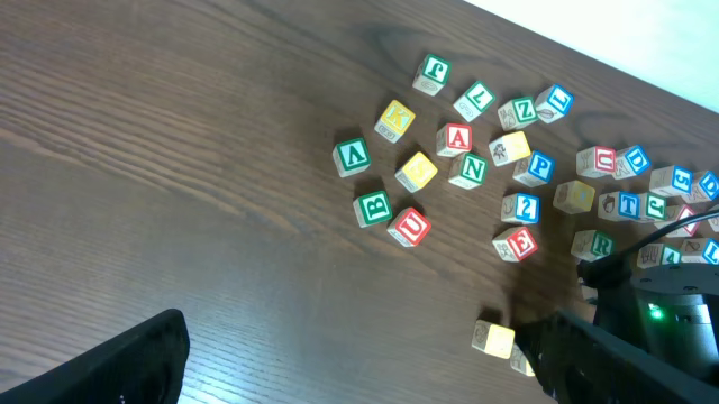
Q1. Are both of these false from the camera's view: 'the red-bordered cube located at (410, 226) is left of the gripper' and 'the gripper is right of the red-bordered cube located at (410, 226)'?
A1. yes

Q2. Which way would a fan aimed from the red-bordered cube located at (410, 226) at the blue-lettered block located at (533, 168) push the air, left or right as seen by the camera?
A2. right

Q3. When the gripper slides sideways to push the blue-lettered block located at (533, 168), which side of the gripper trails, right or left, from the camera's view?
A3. left

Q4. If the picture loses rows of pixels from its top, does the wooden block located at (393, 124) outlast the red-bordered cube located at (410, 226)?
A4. no

